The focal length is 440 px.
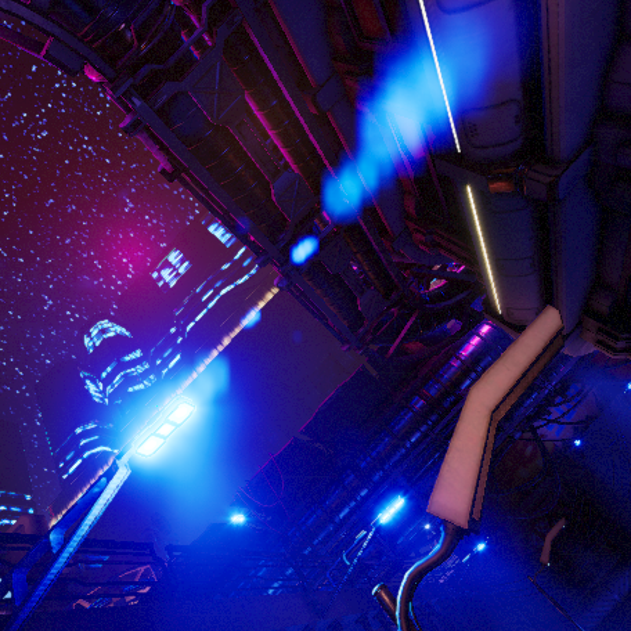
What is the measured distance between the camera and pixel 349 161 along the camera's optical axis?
31.1ft

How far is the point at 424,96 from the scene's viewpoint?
6764mm

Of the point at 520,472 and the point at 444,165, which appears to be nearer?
the point at 444,165

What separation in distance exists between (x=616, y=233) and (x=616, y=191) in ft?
5.56

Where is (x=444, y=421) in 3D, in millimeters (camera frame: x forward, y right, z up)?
(21830, 5932, -4870)

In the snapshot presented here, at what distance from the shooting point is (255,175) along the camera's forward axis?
8.60 meters

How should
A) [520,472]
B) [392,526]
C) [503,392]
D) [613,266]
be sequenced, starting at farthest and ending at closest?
1. [520,472]
2. [392,526]
3. [613,266]
4. [503,392]

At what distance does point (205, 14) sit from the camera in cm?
602

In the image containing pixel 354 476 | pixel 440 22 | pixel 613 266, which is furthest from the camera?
pixel 354 476

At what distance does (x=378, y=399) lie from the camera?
22.7m

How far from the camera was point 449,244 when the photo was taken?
11.4 meters

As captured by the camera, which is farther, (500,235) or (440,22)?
(500,235)

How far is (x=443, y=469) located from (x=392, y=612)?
2.68 ft

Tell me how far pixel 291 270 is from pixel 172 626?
6752 mm

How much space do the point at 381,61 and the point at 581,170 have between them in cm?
369

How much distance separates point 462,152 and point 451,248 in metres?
5.65

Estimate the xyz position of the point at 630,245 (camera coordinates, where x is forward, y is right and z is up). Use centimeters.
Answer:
(716, 472, 110)

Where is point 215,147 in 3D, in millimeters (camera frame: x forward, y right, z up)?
(7757, -1851, 3084)

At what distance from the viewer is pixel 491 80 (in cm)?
476

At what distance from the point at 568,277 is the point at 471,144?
328cm

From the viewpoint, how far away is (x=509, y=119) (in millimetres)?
5207

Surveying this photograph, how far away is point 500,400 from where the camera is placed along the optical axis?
2.60 m

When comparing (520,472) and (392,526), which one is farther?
(520,472)
